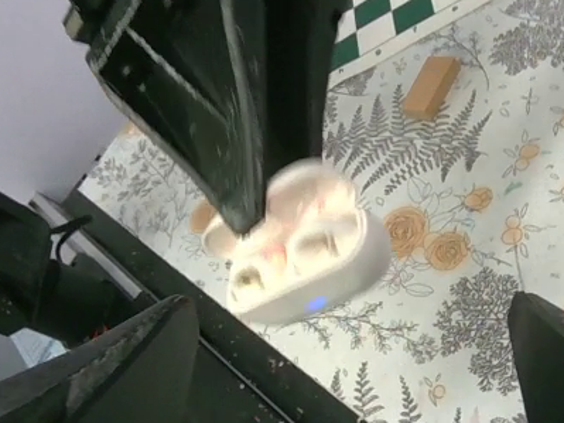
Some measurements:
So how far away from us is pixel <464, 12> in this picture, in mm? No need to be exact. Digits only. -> 481
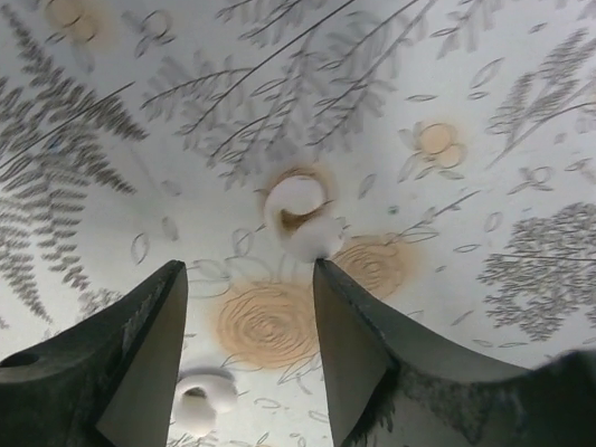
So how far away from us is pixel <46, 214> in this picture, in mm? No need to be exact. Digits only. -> 150
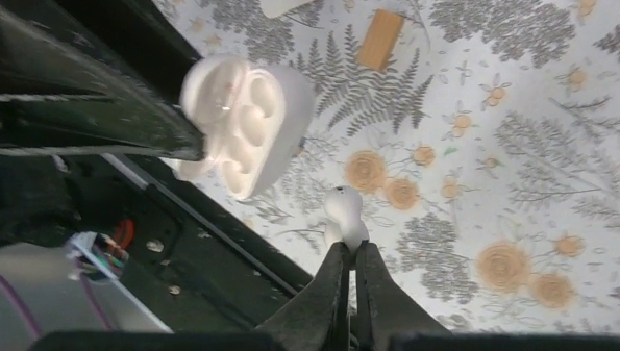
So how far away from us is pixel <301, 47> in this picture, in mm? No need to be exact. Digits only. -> 453
